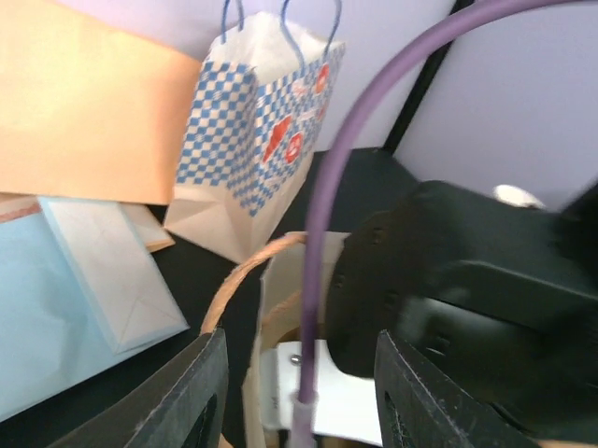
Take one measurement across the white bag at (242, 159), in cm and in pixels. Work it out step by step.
Real size ≈ 38.5 cm
Edge pixels: (214, 252), (284, 24)
Size in the image = √((284 - 214)² + (252 - 24)²) = 239 px
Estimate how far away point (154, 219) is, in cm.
56.8
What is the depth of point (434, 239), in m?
0.100
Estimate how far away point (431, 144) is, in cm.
91.9
